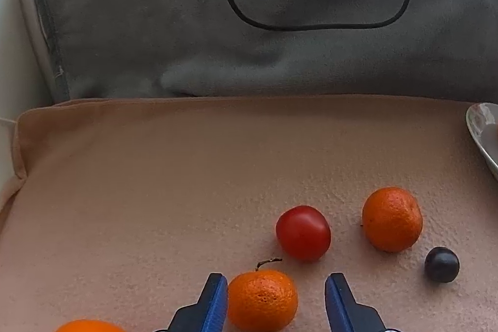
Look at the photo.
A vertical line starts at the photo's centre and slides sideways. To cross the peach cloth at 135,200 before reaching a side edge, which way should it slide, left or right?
Left

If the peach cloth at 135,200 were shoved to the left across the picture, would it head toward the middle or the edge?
The edge

